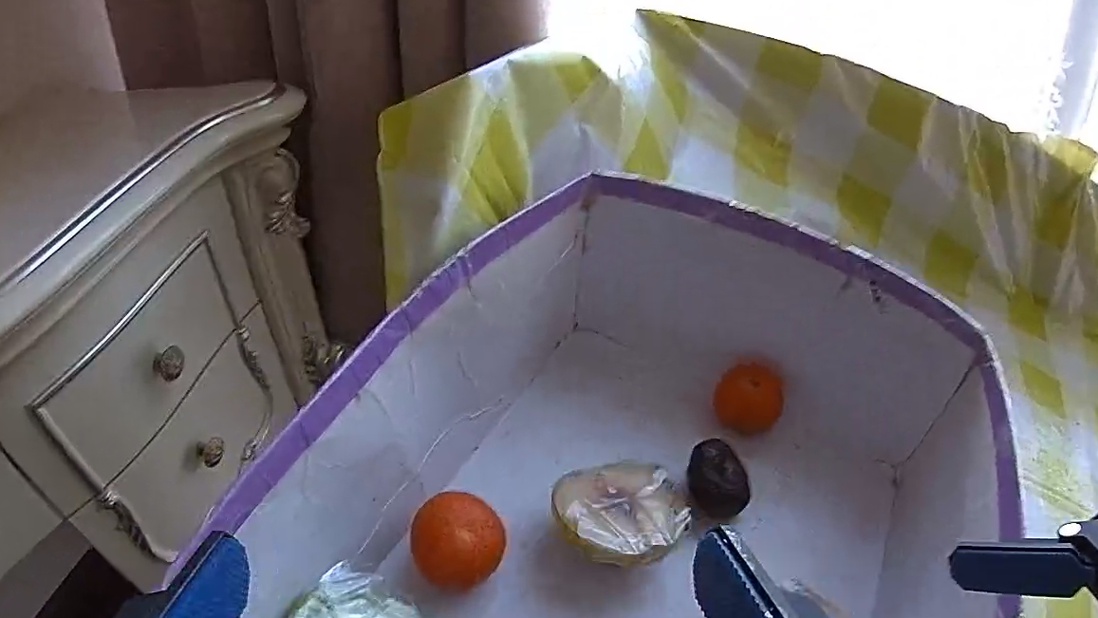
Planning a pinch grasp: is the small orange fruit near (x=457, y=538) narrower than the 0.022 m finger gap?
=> No.
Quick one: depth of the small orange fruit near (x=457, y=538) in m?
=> ~0.248 m.
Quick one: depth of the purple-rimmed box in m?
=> ~0.377 m.
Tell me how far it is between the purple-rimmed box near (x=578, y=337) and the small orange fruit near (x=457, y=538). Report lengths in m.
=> ~0.178 m.
